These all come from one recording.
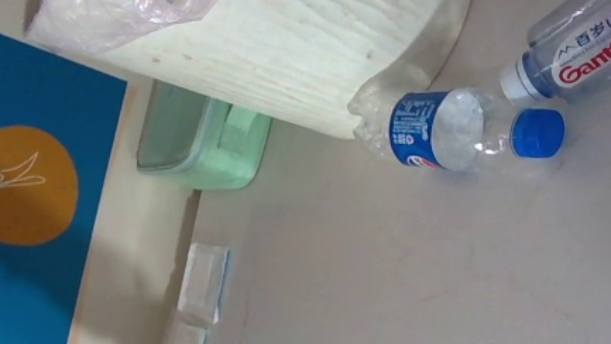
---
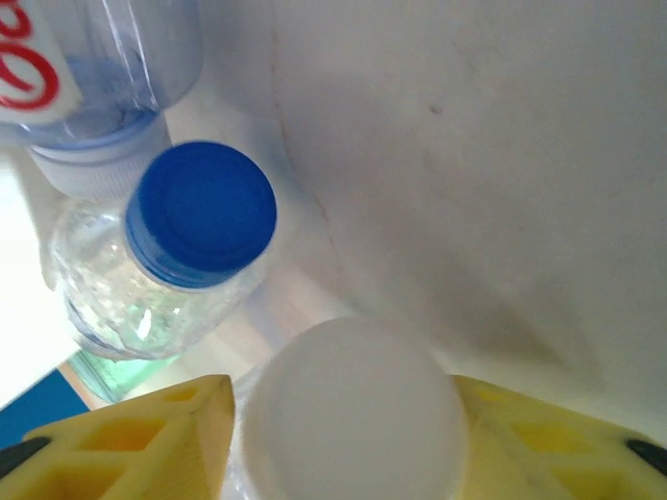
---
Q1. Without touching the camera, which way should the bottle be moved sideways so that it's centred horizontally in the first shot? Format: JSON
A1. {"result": "left"}

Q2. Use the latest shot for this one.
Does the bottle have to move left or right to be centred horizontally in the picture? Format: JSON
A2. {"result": "right"}

